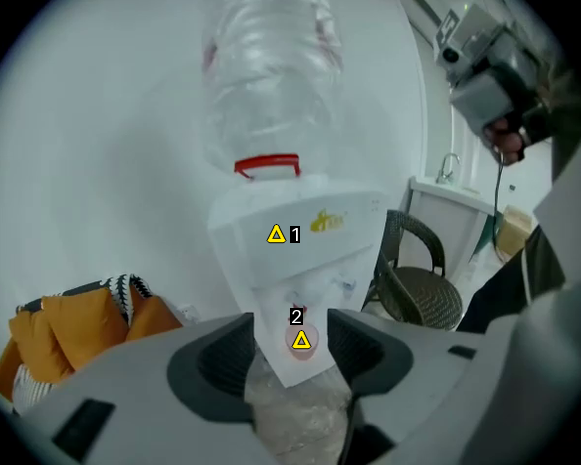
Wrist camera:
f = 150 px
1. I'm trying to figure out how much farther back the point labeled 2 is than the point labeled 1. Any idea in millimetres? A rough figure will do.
165mm.
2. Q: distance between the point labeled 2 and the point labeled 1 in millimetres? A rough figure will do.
335mm.
